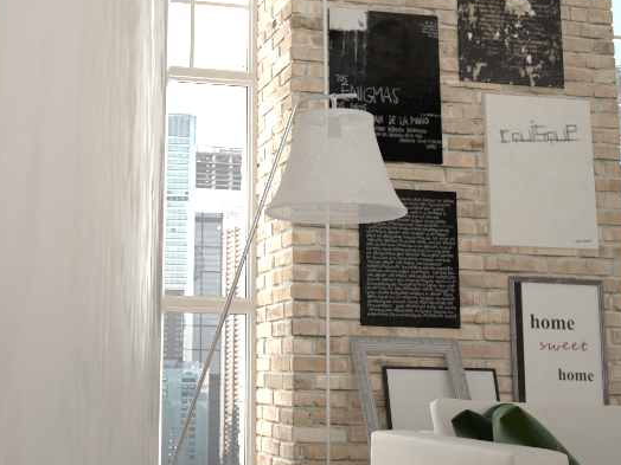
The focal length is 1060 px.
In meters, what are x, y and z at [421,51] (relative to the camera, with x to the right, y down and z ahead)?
(0.56, -0.93, 5.48)

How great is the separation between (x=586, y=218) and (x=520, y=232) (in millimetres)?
372

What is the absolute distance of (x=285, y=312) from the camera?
17.1 feet

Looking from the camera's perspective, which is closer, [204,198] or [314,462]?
[314,462]

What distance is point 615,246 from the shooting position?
5.69 m

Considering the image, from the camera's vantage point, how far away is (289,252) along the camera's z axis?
5189 mm

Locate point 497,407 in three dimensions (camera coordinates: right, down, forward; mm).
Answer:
(649, 615, 3911)

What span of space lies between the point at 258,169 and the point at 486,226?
1.23 metres

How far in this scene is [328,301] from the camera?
516 cm

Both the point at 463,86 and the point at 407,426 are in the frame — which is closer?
the point at 407,426

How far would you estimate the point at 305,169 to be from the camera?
10.8 feet

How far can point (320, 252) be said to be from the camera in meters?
5.19

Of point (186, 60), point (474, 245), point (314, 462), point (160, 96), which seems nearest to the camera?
point (160, 96)

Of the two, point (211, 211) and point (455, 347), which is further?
point (211, 211)

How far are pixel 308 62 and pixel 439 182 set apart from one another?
89 cm

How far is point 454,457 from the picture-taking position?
11.1 ft

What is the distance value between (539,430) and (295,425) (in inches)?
75.2

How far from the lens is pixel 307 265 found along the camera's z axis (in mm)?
5170

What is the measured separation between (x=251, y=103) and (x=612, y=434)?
2717 millimetres

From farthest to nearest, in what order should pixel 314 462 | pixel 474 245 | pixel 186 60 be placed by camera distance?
pixel 186 60 > pixel 474 245 > pixel 314 462

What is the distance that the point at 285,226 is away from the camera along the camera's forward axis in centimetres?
528

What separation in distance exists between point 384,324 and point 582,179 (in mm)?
1330

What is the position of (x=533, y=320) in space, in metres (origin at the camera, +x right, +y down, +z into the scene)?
(1.09, 0.43, 5.48)
